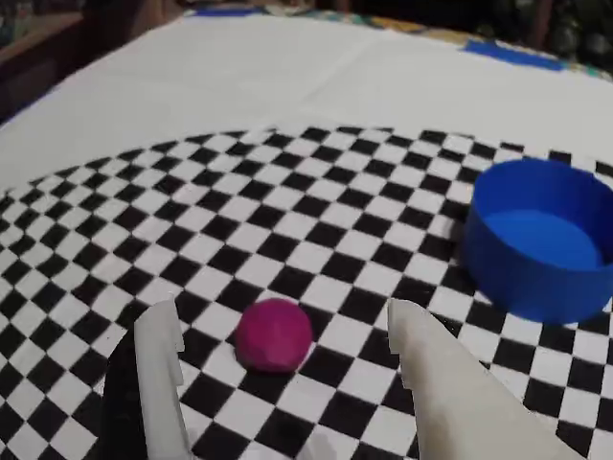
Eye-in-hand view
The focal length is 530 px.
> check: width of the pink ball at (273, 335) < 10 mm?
no
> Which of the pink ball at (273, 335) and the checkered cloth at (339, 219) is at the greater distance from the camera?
checkered cloth
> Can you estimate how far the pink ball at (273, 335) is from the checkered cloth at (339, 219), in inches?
4.6
